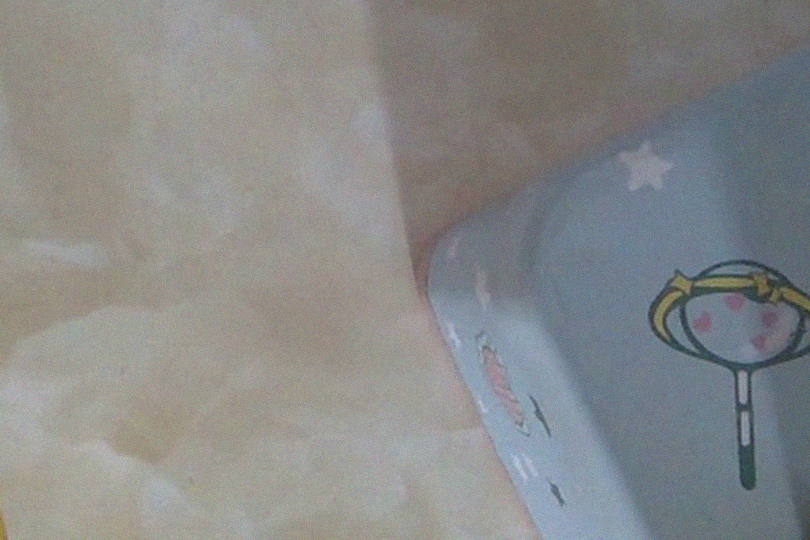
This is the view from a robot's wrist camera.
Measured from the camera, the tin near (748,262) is 9.4 cm away.
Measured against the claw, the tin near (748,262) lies right.
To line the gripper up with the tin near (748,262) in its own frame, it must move 2.7 cm up.
